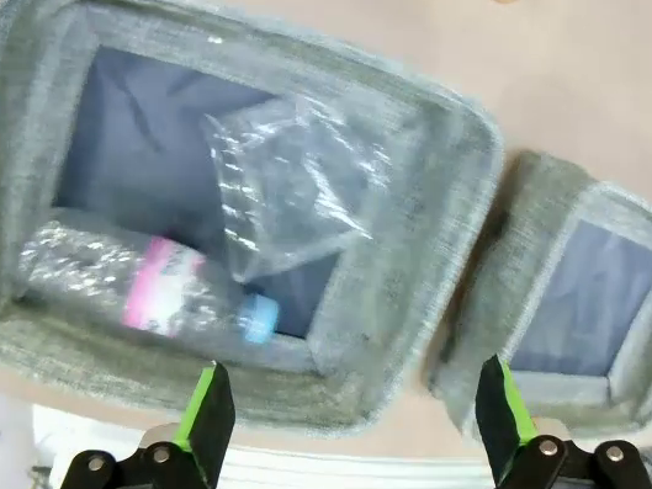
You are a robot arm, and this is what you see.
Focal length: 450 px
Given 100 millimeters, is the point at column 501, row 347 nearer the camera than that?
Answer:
Nope
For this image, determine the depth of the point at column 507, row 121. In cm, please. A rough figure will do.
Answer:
The depth is 31 centimeters.
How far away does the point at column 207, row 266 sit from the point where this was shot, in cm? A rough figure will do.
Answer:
Depth: 28 centimeters.
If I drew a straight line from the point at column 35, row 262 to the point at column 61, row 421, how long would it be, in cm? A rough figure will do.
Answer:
It's about 31 centimeters.
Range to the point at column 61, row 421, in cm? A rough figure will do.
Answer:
Maybe 46 centimeters.
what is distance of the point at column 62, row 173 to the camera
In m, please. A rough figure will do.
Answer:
Looks like 0.26 meters.
